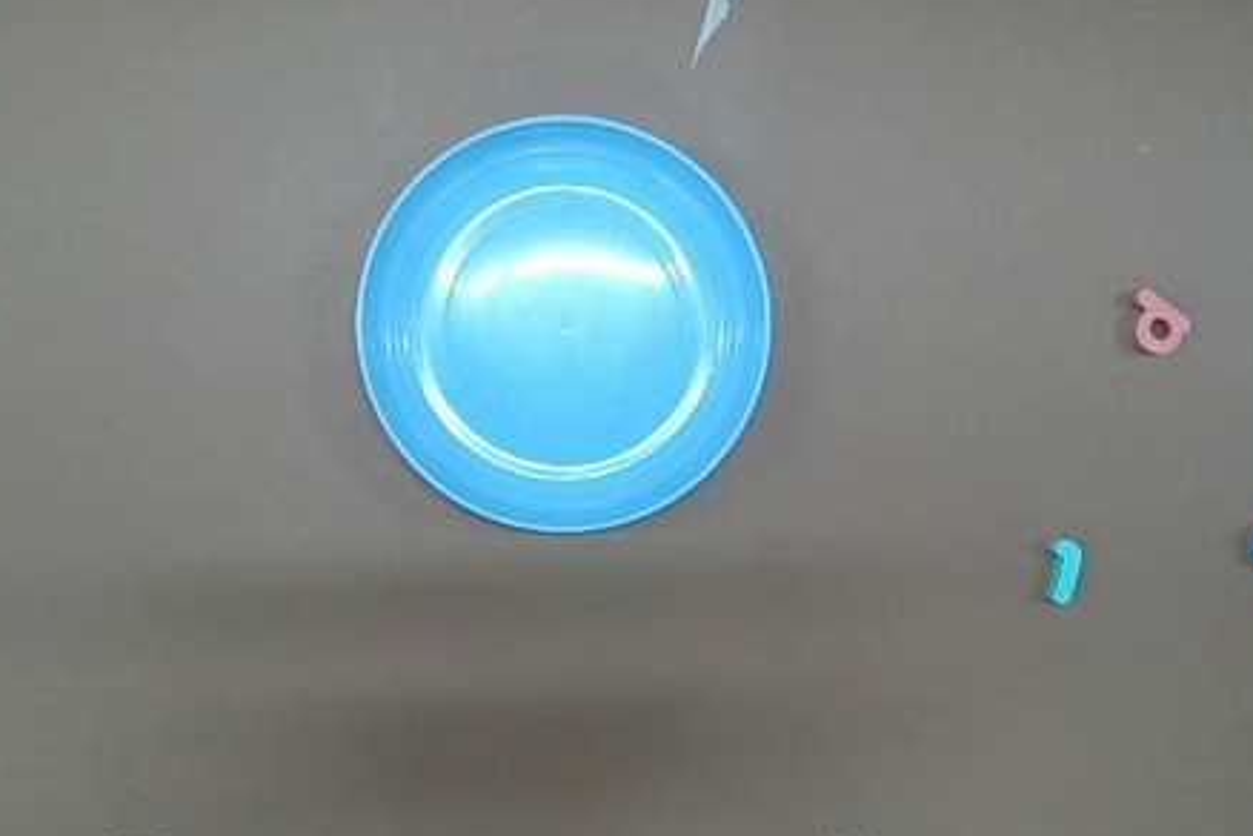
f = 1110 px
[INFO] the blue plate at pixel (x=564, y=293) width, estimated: 8 in
